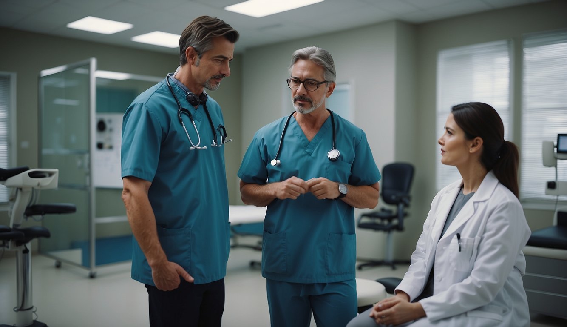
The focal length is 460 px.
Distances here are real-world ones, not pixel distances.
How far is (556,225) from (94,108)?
4.26 metres

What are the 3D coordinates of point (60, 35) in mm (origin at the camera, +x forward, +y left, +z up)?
(6164, 2993, 1712)

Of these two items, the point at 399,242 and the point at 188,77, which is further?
the point at 399,242

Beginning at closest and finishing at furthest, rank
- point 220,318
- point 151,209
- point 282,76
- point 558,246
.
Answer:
point 151,209
point 220,318
point 558,246
point 282,76

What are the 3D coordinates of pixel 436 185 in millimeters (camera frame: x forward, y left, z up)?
(5559, -1853, -271)

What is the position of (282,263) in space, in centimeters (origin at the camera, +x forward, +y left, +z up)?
(173, 0, -38)

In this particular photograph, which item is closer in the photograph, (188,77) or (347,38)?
(188,77)

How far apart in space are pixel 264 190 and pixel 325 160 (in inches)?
10.3

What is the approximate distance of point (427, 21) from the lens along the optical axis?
5.60 meters

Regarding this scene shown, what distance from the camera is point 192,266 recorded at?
1559mm

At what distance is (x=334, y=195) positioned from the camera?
5.50ft

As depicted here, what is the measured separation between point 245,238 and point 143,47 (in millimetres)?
3279

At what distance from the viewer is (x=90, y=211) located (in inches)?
180

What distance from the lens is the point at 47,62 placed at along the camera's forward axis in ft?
20.0

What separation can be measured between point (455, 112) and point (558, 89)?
390 centimetres

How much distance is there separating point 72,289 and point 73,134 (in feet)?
5.24

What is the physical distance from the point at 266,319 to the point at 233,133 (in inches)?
176

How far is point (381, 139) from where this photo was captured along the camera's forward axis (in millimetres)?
5562

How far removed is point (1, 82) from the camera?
576 cm

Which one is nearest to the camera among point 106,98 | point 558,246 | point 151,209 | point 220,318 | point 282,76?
point 151,209

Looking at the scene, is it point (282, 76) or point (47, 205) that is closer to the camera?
point (47, 205)

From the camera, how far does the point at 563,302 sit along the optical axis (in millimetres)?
3191

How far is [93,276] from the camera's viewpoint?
15.3 feet
